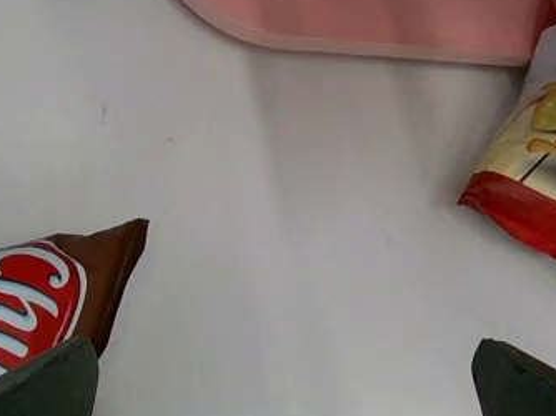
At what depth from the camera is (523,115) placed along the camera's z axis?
0.51 metres

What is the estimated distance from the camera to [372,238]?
18.58 inches

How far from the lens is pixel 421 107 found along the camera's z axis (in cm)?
54.1

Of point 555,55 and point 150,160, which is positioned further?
point 555,55

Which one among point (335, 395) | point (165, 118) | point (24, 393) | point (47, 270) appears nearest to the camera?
point (24, 393)

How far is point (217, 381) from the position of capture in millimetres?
392

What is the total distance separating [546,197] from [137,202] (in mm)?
291

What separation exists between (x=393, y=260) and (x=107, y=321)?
0.22 meters

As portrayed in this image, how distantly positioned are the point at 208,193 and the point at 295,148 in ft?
0.26

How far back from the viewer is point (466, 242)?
49.8 cm

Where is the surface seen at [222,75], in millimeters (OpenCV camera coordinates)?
(-41, -96, 490)

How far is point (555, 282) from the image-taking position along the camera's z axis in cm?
50.9

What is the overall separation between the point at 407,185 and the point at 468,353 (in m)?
0.14

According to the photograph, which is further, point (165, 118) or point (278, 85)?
point (278, 85)

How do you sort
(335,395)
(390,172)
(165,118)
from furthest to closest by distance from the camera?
(390,172), (165,118), (335,395)

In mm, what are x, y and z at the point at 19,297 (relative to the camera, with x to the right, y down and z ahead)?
(-117, 41, 294)

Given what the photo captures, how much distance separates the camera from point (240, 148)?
1.537 ft

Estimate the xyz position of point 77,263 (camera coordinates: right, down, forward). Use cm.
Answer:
(-9.9, 2.8, 32.3)

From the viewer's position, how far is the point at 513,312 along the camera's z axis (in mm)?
485

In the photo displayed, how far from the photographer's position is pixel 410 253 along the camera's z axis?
477 mm

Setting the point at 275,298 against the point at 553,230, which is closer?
the point at 275,298

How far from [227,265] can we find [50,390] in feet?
1.01

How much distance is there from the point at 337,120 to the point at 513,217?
152 millimetres
